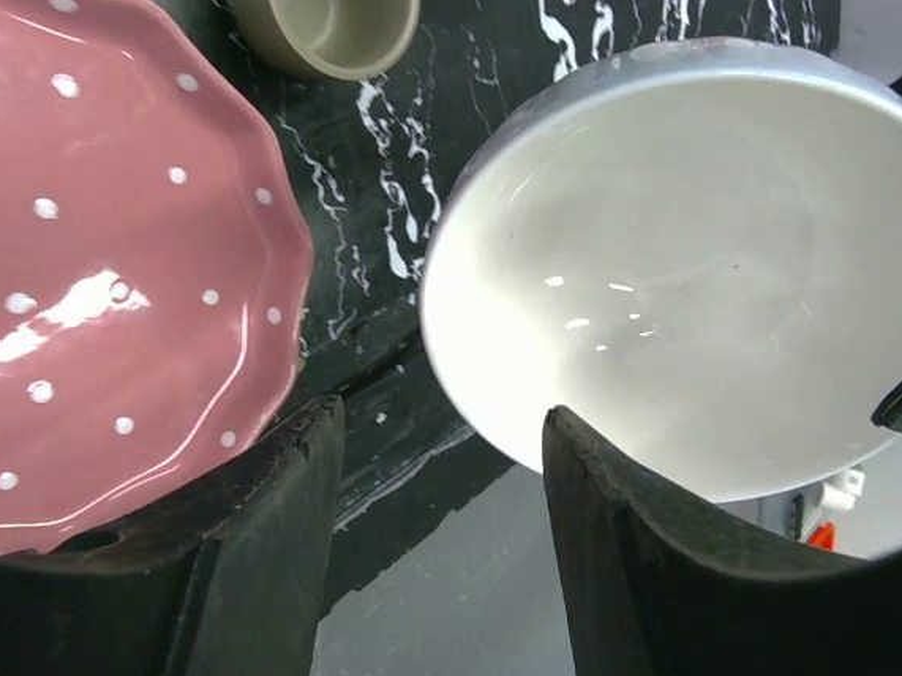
**Question:** Which side edge of the image, right or left, would the white bowl seen at (716, 251) reach if pushed sideways along the longest route out?
**Answer:** left

**Question:** To get the pink dotted plate seen at (56, 251) more centred, should the arm rotate the camera a bit left?
**Answer:** yes

